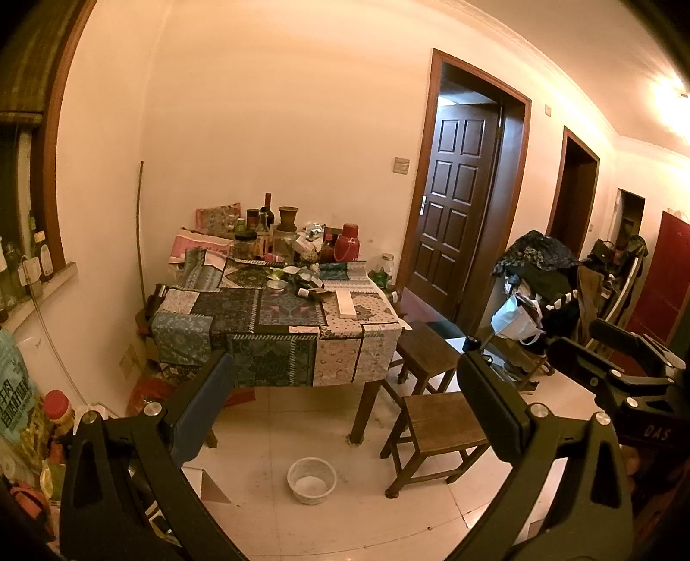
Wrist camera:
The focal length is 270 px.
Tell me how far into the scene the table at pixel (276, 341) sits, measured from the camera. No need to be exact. approx. 65 cm
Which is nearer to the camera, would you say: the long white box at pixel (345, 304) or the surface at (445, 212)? the long white box at pixel (345, 304)
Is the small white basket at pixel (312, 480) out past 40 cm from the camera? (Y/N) Y
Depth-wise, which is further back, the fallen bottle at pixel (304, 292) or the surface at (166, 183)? the surface at (166, 183)
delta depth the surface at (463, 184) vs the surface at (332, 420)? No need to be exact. approx. 68 cm
